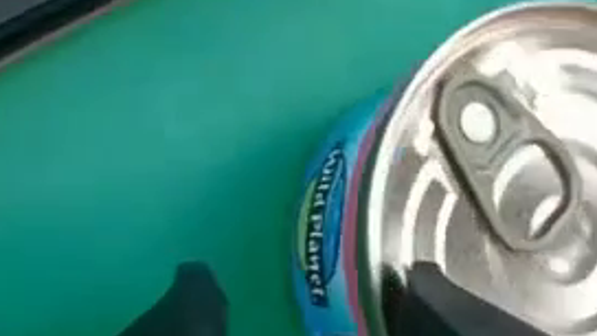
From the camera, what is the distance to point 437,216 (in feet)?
0.36

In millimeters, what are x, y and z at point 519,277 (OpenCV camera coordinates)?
(34, 17, 114)

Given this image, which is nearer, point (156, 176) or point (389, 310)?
point (389, 310)

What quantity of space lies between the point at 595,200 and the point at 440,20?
55 mm

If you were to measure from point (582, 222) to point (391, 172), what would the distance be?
0.04 meters

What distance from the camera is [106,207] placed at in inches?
4.85

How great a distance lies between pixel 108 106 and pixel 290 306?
2.00 inches

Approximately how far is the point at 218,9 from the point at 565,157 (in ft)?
0.22

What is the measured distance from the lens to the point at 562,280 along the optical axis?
4.67 inches

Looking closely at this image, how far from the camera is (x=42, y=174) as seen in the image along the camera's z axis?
11.9cm

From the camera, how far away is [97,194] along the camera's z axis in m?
0.12

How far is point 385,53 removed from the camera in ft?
0.50

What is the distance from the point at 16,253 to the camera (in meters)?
0.12

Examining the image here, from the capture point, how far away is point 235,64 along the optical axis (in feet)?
0.45

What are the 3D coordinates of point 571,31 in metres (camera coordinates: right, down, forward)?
(0.045, -0.023, 0.123)

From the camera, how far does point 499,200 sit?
0.11 m

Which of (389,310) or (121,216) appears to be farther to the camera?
(121,216)

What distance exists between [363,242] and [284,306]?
0.04 meters

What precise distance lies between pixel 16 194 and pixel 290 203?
0.05m

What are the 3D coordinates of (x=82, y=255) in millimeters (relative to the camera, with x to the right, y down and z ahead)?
(-38, 15, 121)
